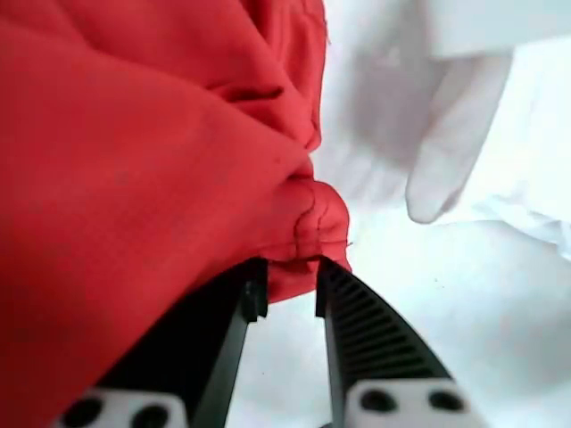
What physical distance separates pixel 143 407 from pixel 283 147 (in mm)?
76

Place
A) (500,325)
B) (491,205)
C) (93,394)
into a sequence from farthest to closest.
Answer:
(500,325) > (491,205) > (93,394)

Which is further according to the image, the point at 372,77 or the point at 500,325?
the point at 500,325

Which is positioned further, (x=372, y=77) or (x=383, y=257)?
(x=383, y=257)

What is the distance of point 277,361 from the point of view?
21.0cm

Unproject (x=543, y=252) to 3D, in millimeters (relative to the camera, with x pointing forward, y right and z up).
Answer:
(180, 115, -17)

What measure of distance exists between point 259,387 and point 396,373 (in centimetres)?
15.6

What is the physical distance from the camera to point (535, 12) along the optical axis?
0.409 feet

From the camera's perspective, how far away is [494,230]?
171mm

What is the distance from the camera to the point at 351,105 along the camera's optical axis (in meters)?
0.137

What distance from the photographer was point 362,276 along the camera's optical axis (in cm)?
18.0

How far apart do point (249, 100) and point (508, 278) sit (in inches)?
5.88

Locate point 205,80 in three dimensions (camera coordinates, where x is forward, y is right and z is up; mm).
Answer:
(111, -22, 37)

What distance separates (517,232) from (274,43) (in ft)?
0.434

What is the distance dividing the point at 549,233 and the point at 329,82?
0.119 metres

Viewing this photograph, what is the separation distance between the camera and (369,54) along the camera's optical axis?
0.420ft

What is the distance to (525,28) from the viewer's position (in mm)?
127

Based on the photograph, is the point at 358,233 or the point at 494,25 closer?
the point at 494,25

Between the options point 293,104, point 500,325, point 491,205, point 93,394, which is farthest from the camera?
point 500,325

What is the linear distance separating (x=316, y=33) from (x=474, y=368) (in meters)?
0.201

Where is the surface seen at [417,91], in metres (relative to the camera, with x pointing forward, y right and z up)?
(0.135, 0.044, 0.041)

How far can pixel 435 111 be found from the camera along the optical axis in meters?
0.139

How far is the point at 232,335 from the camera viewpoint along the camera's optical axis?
0.100 metres
